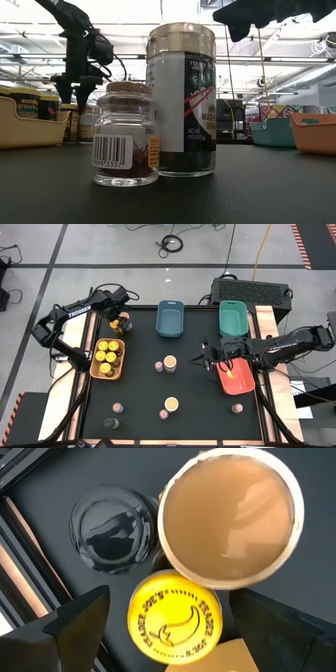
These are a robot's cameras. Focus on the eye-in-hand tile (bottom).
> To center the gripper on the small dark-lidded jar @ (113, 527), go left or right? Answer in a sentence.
In the photo, the small dark-lidded jar @ (113, 527) is found to the left of the gripper.
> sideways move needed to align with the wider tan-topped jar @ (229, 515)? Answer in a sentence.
The sideways correction needed to align the end effector with the wider tan-topped jar @ (229, 515) is 2.1 centimeters right.
